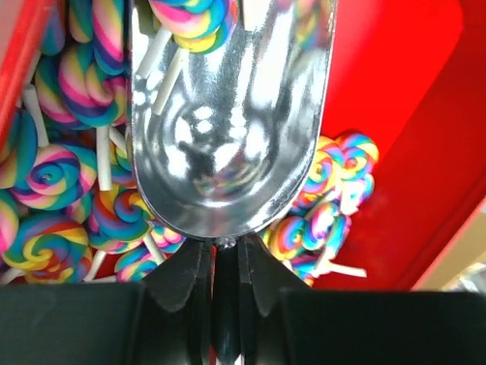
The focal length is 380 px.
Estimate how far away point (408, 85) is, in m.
0.201
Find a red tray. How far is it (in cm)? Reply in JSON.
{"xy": [436, 76], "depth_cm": 20.4}
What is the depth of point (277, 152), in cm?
12.5
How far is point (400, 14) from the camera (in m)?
0.179
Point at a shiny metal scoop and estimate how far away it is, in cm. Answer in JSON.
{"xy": [223, 160], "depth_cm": 12.4}
